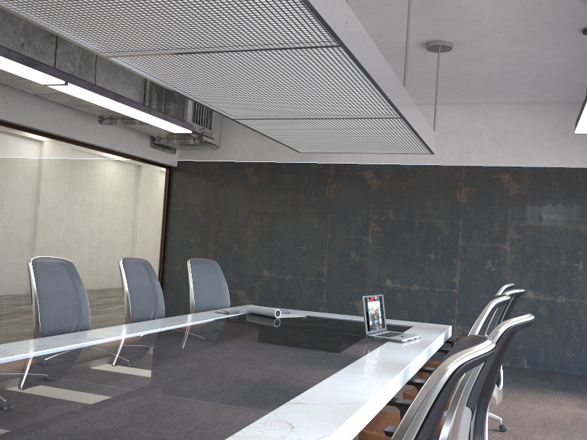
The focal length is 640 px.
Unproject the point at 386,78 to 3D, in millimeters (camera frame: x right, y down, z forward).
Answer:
(562, -857, 3899)

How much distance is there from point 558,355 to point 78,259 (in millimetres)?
6069

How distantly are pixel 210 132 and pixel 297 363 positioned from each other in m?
5.26

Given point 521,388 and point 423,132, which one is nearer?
point 423,132

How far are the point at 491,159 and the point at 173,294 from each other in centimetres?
501

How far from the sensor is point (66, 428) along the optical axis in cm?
192

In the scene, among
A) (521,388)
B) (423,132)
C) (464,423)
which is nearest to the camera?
(464,423)

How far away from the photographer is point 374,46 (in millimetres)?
3574

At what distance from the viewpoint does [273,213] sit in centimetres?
931

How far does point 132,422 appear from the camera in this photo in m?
2.02

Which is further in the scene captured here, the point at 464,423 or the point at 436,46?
the point at 436,46

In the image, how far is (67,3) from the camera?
277cm

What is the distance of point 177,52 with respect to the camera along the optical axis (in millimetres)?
3321

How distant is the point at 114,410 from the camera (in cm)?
214

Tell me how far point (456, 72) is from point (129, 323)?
463cm

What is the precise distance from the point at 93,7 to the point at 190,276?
3261 mm

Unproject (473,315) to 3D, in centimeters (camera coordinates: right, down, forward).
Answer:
(233, 124, 829)

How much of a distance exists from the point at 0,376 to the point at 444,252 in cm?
673

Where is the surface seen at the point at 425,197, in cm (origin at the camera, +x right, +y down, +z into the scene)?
(176, -29, 860)

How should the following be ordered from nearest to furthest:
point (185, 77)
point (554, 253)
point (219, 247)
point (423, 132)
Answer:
1. point (185, 77)
2. point (423, 132)
3. point (554, 253)
4. point (219, 247)

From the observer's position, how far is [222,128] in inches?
381

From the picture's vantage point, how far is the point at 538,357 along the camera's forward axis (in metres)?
8.01

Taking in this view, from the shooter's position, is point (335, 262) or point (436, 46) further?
point (335, 262)
